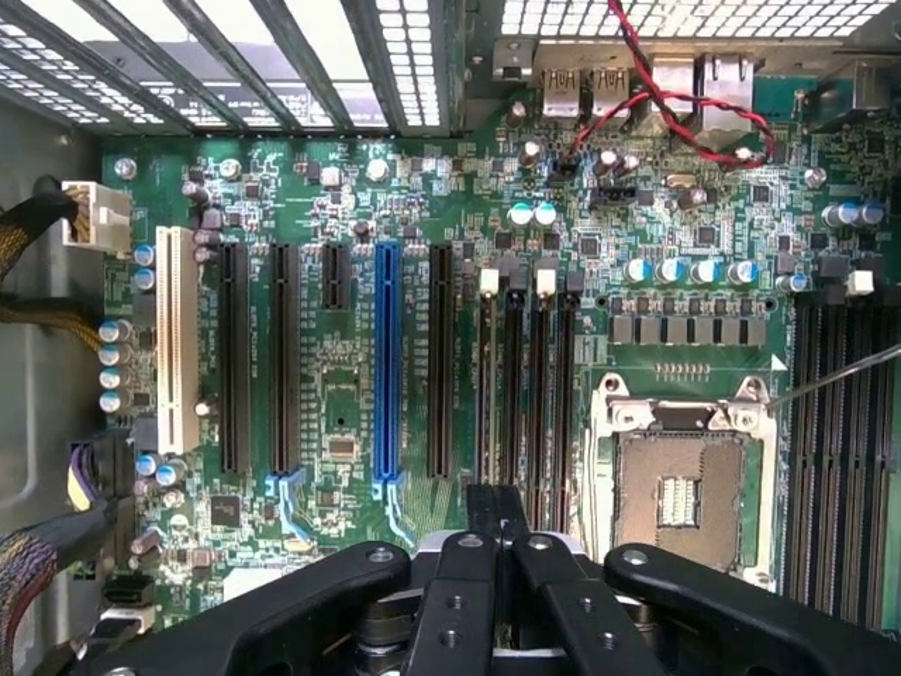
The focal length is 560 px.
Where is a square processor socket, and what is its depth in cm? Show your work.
Location: (680, 479)
Opposite edges: (619, 497), (738, 503)
Size in pixels = sqrt((738 - 619)^2 + (503 - 497)^2) = 119 px
Physical size: about 4.8 cm
Distance = focal length * physical size / size in pixels = 560 * 4.8 / 119 = 22.6 cm
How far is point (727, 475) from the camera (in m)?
0.220
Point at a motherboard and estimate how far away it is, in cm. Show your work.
Location: (361, 327)
Opposite edges: (102, 352), (870, 352)
Size in pixels = 870 - 102 = 768 px
Physical size: about 30.0 cm
Distance = focal length * physical size / size in pixels = 560 * 30.0 / 768 = 21.9 cm
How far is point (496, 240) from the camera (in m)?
0.218
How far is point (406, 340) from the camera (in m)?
0.221
